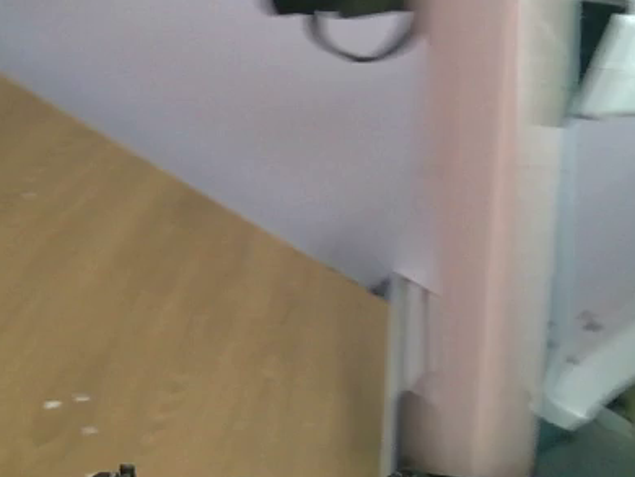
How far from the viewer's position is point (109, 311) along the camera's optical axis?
513 millimetres

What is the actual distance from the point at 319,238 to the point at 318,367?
9.11 inches

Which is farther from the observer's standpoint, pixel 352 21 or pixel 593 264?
pixel 593 264

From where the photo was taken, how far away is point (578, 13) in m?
0.281

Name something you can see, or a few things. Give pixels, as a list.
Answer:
- case [479, 175]

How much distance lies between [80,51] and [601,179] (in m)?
0.598

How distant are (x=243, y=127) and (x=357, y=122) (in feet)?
0.427

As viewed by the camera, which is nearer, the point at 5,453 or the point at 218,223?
the point at 5,453

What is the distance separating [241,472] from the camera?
1.531 ft

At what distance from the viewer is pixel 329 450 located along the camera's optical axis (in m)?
0.538

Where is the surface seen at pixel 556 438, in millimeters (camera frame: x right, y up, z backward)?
(174, -147, -476)

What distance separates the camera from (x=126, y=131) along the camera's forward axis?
756 millimetres

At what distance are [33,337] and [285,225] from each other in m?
0.400

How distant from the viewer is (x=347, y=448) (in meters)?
0.549

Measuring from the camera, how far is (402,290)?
0.810 m

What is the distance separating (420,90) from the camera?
70.8 cm

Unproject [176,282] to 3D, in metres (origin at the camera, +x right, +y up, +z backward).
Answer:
(-0.132, -0.041, -0.586)

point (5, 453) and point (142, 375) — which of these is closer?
point (5, 453)
